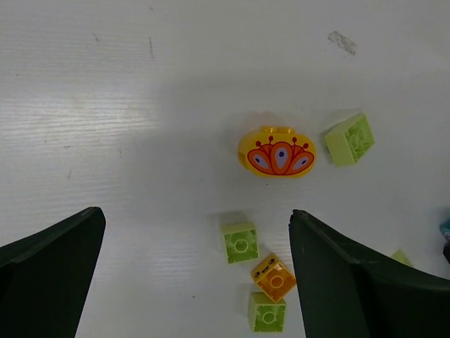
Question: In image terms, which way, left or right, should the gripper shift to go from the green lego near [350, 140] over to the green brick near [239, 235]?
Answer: left

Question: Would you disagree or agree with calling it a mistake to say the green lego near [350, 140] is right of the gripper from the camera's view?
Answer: disagree

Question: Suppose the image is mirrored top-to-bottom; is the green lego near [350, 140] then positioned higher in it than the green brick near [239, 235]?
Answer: no

